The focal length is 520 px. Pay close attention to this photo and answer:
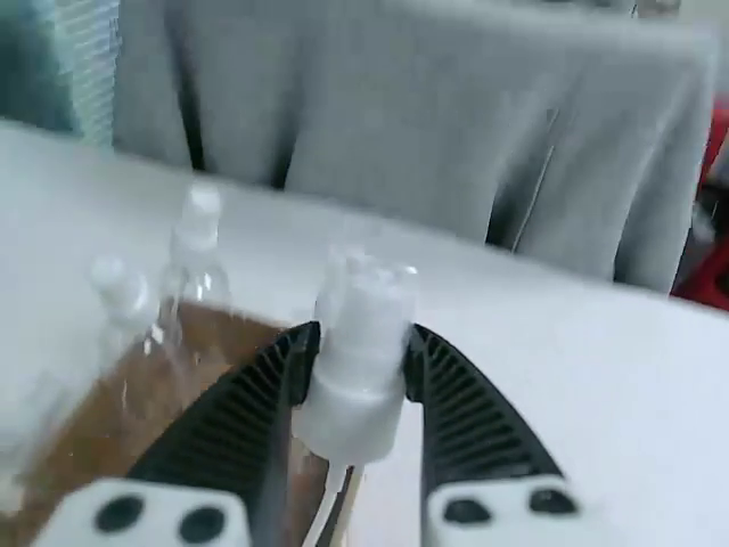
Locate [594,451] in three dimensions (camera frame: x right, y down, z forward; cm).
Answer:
(16.6, 13.0, 36.4)

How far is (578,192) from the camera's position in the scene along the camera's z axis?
1.475 ft

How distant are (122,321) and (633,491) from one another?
335mm

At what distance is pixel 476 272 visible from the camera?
1.616 feet

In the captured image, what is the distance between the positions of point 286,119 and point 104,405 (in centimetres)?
30.0

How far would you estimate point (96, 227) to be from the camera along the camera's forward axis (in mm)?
491

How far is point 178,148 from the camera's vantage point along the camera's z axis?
54.3 cm

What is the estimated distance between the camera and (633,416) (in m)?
0.392

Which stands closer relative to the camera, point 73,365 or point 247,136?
point 73,365

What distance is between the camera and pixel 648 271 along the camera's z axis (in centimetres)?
50.1

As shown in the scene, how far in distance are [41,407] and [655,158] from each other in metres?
0.503

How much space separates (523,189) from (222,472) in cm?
43.1

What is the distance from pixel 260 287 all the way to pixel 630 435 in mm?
311

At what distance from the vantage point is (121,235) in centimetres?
48.7

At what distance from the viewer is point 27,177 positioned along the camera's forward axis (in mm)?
538

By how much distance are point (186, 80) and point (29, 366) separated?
288mm

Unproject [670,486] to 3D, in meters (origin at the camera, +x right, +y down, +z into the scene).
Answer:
(0.212, 0.149, 0.351)

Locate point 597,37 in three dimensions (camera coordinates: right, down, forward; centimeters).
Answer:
(17.2, -16.5, 37.4)

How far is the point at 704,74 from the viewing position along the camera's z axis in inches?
14.73

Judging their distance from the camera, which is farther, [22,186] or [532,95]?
[22,186]
